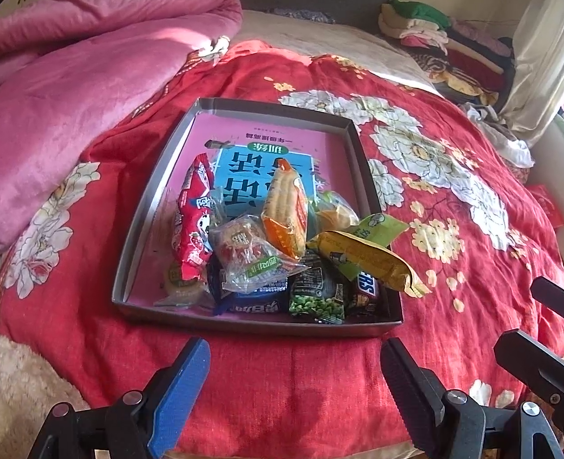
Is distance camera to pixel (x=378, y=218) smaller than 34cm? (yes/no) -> yes
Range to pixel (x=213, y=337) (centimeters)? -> 19.4cm
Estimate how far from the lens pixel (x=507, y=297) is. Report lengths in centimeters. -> 25.5cm
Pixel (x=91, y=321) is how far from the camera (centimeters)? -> 17.9cm
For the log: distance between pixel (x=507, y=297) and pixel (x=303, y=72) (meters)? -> 0.587m
